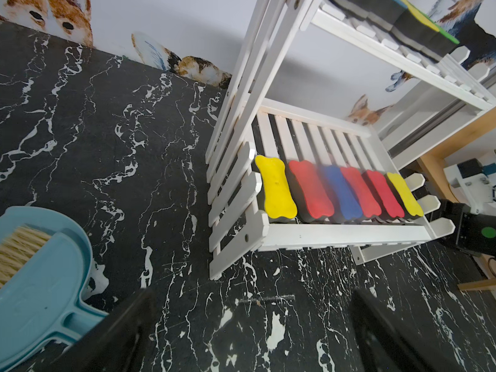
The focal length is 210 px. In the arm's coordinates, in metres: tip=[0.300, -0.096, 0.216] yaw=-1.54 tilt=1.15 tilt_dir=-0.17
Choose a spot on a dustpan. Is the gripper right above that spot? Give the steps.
Dustpan: at (35, 312)
Where the gripper would land: (183, 328)
Gap right in the image ~ -0.140 m
Gap up in the image ~ 0.008 m
Image right, in the arm's axes = (cos(yaw), sin(yaw)) = (cos(-1.54), sin(-1.54)) = (0.031, -1.000)
Image up, in the arm's axes = (-sin(yaw), cos(yaw)) = (1.000, 0.031)
Move = gap right * image right + gap up * image up = -0.140 * (0.031, -1.000) + 0.008 * (1.000, 0.031) = (0.004, 0.140) m
Target = tip + move = (0.300, -0.096) + (0.004, 0.140) = (0.304, 0.044) m
Length of the move = sqrt(0.004**2 + 0.140**2) = 0.140 m
Lined up (within 0.02 m)? 0.140 >= 0.02, so no
